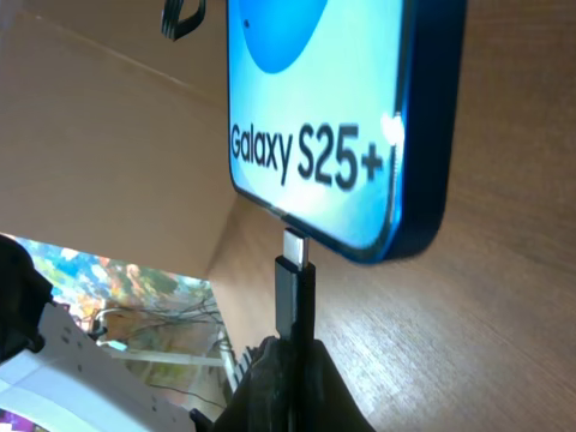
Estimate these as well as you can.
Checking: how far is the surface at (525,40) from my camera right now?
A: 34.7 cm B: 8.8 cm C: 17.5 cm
A: 34.7 cm
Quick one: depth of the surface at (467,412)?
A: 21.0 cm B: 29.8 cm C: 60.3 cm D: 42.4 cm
B: 29.8 cm
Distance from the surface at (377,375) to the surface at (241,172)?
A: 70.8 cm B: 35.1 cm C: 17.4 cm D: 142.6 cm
B: 35.1 cm
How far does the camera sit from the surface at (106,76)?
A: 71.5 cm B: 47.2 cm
A: 71.5 cm
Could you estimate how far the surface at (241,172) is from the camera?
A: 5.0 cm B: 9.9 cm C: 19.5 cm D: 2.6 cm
B: 9.9 cm
